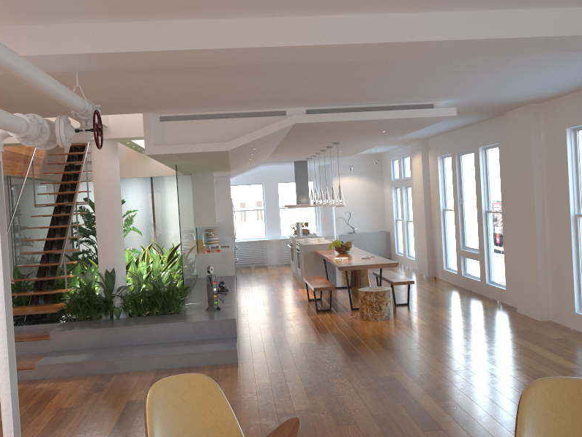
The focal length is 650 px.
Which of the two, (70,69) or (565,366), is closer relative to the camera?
(70,69)

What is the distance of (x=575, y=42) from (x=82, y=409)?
15.8 feet

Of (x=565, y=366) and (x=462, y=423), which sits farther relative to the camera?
(x=565, y=366)

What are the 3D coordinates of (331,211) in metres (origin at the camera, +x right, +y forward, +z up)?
(1.06, 17.00, 0.19)

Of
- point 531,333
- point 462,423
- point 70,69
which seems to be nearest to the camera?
point 70,69

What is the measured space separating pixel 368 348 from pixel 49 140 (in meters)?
4.30

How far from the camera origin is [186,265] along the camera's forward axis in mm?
9441

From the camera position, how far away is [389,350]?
23.2 ft

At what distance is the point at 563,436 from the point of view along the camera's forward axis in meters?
3.15

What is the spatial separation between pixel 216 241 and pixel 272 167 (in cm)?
366

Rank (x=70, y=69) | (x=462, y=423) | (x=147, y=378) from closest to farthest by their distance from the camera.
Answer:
(x=70, y=69)
(x=462, y=423)
(x=147, y=378)

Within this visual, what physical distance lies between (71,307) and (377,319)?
3.93m

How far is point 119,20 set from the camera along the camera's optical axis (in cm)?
372

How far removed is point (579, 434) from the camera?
3.14 metres

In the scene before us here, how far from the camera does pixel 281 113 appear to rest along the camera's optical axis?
7164 mm

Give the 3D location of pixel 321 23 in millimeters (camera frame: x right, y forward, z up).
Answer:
(184, 3864, 1163)

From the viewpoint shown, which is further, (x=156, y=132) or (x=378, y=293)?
(x=378, y=293)

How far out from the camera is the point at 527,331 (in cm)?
760

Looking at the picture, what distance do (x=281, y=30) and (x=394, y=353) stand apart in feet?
13.7

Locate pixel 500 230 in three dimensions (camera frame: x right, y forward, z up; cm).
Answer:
(312, 965, -18)

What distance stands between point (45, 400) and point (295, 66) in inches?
149

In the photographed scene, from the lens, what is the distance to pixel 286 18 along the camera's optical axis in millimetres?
3844

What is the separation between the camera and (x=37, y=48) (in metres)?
3.72
